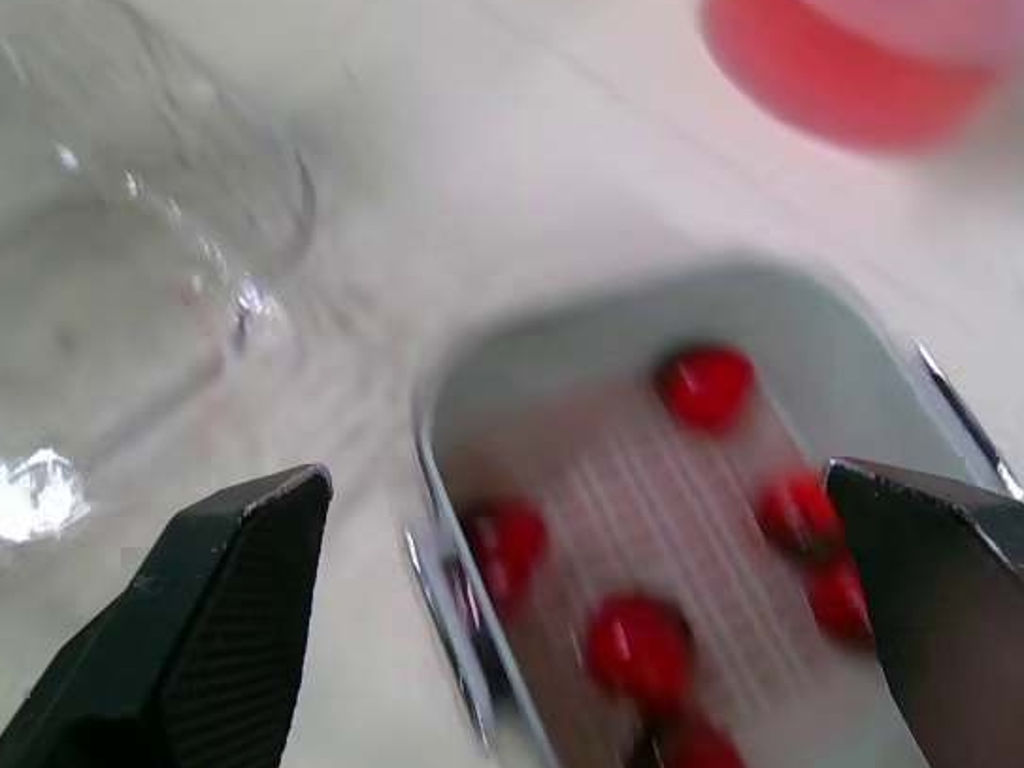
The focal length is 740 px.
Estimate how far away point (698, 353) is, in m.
0.248
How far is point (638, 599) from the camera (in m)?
0.214
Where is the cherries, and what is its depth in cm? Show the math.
Position in the image: (642, 644)
Endpoints: (587, 622), (691, 674)
Size in the image = √((691 - 587)² + (674 - 622)²) = 116 px
True size ≈ 3.2 cm
Depth = focal length × true size / size in the image = 740 × 3.2 / 116 = 20.4 cm
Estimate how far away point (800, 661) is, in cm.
22.3
